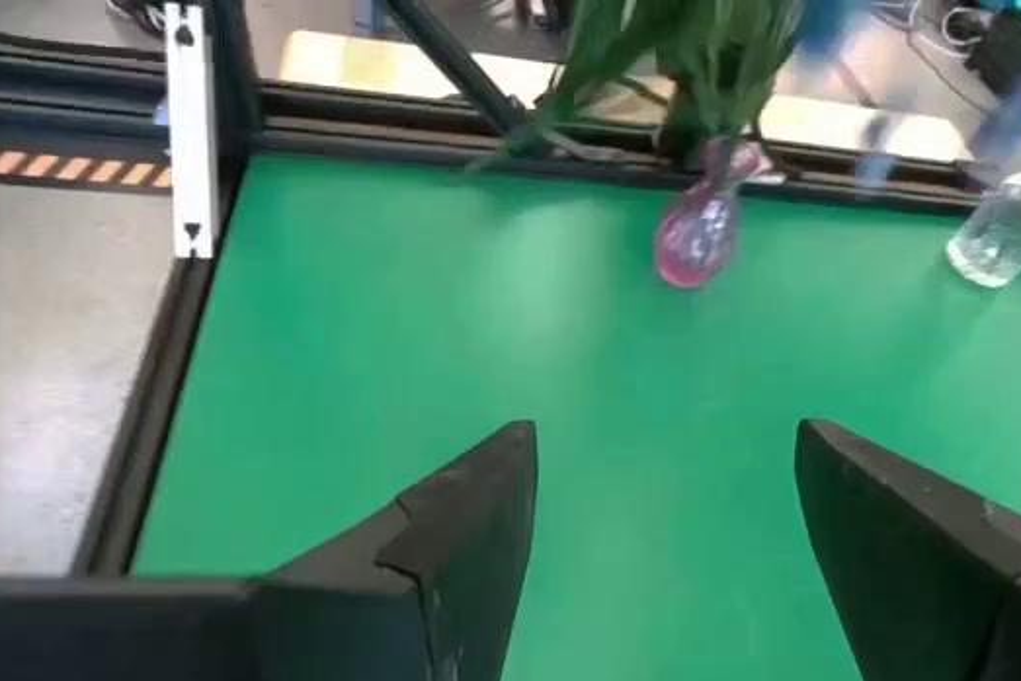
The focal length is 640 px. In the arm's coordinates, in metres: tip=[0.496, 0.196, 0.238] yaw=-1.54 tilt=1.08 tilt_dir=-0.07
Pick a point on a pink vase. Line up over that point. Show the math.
Pink vase: pixel (694, 233)
Where the gripper would land: below the image
Offset right in the image ≈ 0.087 m
Offset up in the image ≈ 0.292 m
Image right, in the arm's axes = (cos(yaw), sin(yaw)) = (cos(-1.54), sin(-1.54)) = (0.031, -1.000)
Image up, in the arm's axes = (-sin(yaw), cos(yaw)) = (1.000, 0.031)
Move = offset right × image right + offset up × image up = 0.087 × (0.031, -1.000) + 0.292 × (1.000, 0.031) = (0.295, -0.078) m
Goal = tip + move = (0.496, 0.196) + (0.295, -0.078) = (0.791, 0.118) m
Distance to move = √(0.295² + (-0.078)²) = 0.305 m
Lined up to begin with (within 0.02 m)? 0.305 ≥ 0.02, so no
